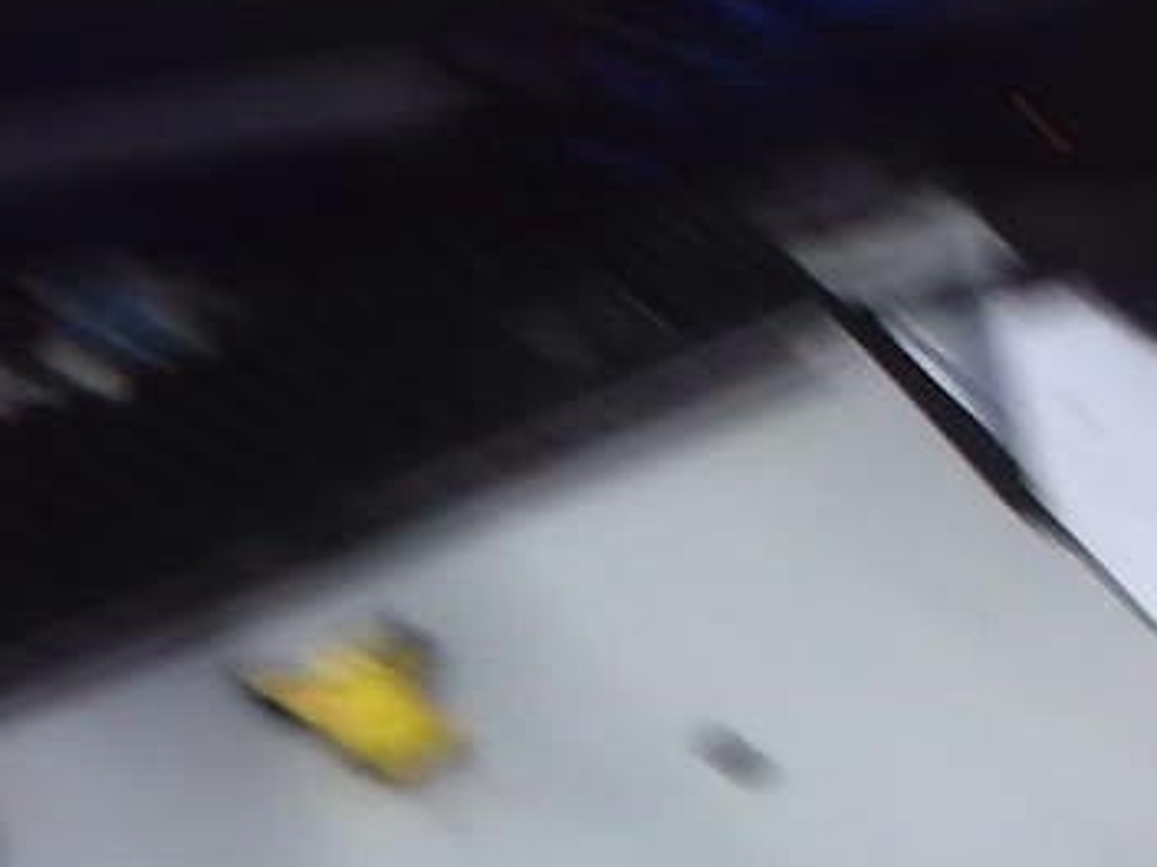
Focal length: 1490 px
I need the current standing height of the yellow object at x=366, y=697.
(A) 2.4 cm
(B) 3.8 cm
A
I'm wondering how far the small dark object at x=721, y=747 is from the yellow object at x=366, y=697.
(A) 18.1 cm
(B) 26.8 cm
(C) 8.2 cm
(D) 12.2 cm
D
